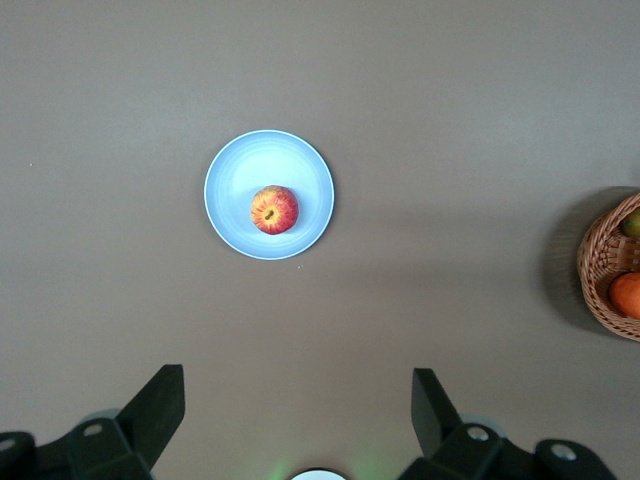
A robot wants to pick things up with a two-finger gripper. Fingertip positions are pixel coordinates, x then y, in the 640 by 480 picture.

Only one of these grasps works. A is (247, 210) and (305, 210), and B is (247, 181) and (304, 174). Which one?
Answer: A

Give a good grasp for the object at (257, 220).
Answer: [[256, 186], [296, 230]]

